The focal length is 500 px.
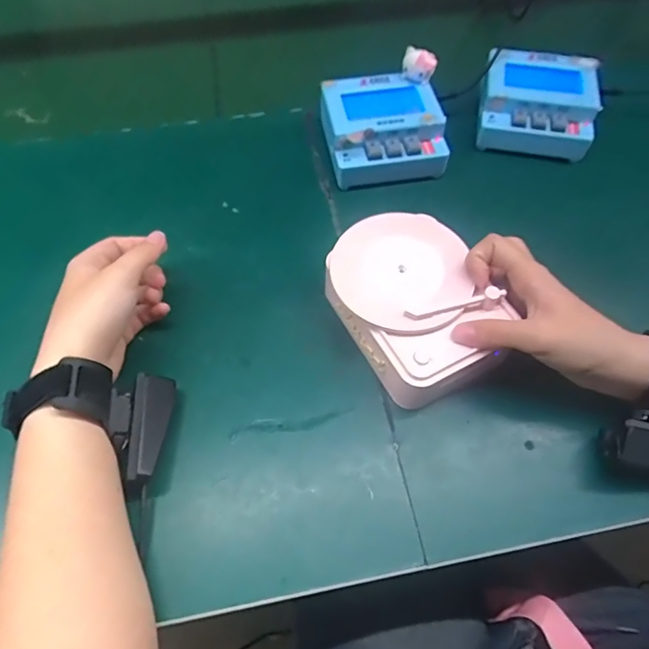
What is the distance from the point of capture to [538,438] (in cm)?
34.4

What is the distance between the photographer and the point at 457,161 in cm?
46.6

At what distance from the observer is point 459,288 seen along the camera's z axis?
0.35 metres

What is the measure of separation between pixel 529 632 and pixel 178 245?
1.372ft

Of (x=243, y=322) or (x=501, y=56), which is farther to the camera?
(x=501, y=56)

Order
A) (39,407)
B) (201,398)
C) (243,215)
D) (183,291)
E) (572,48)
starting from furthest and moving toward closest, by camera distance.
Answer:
(572,48) > (243,215) > (183,291) > (201,398) > (39,407)

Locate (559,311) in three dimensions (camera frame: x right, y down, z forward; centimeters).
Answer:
(14.7, -0.8, 30.9)

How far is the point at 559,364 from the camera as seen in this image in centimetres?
30.6

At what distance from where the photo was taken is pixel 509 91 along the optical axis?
451mm

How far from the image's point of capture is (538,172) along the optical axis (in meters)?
0.48

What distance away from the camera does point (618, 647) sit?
0.37 meters

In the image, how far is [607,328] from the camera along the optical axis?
0.31m

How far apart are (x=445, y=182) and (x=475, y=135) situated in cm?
5.5

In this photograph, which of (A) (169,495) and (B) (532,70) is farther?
(B) (532,70)

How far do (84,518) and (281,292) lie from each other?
0.21 metres

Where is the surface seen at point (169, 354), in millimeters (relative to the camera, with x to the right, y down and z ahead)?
(-117, 23, 373)

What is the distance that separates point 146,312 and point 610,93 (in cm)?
47.2

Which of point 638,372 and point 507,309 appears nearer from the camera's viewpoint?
point 638,372

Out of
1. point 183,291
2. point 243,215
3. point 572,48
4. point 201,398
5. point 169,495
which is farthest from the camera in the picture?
point 572,48

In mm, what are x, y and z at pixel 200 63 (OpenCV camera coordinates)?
(-152, -319, 604)

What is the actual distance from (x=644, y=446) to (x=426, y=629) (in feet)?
0.74

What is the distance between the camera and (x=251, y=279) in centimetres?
40.5

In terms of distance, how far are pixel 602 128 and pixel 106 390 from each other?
0.49 meters
